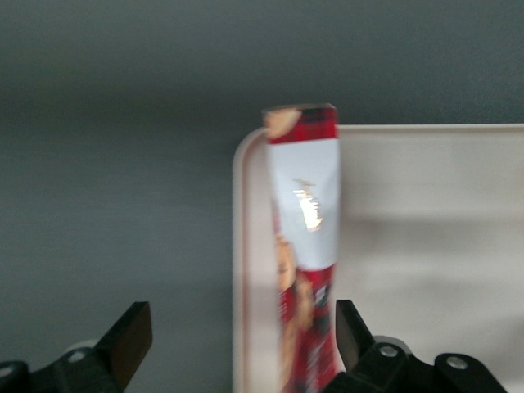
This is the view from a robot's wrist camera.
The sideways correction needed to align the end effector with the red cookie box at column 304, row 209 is 0.033 m right.
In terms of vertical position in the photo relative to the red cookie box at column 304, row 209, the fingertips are further down.
